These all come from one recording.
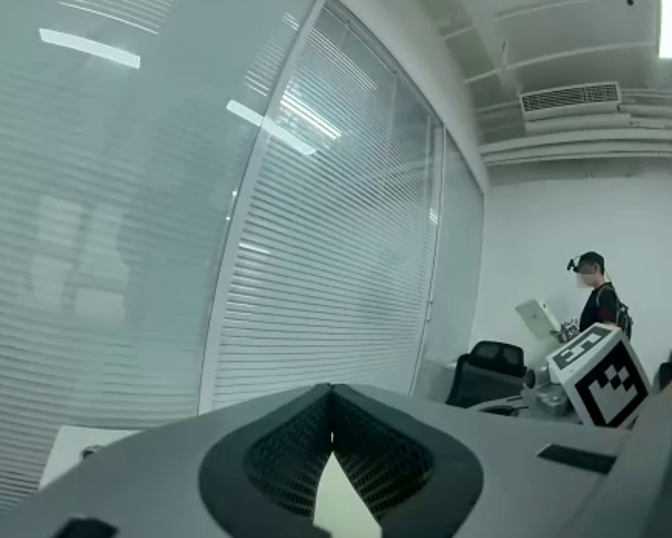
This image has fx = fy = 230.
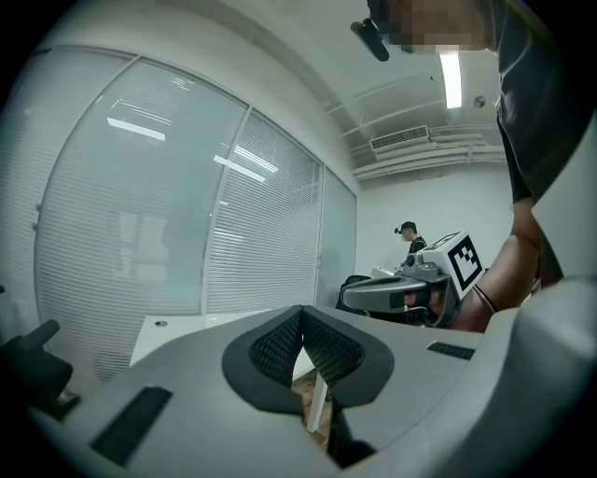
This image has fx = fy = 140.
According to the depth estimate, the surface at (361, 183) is 245 cm from the camera.
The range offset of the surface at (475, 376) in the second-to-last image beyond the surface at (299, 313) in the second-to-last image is 53 cm.
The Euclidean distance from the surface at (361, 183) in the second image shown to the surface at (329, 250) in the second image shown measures 167 cm.
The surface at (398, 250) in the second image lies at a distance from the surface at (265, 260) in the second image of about 197 cm.
